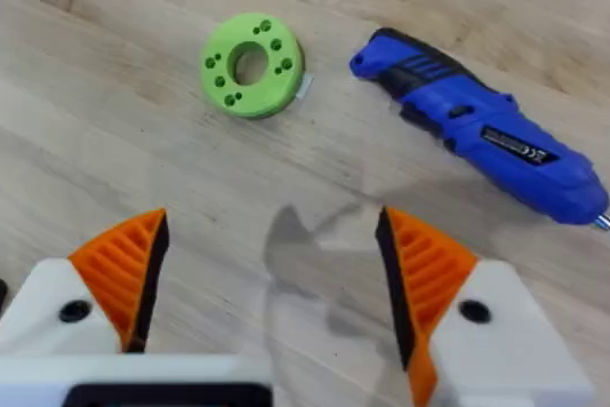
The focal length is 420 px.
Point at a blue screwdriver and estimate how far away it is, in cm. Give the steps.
Position in the image: (482, 127)
Opposite edges: (468, 162), (513, 99)
Span in the image = sqrt((513 - 468)^2 + (162 - 99)^2) = 77 px
Real span ≈ 5.4 cm
Distance = focal length * real span / span in the image = 420 * 5.4 / 77 = 29.5 cm
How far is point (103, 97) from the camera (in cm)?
41.6
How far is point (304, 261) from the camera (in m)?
0.37
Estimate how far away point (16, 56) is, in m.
0.44
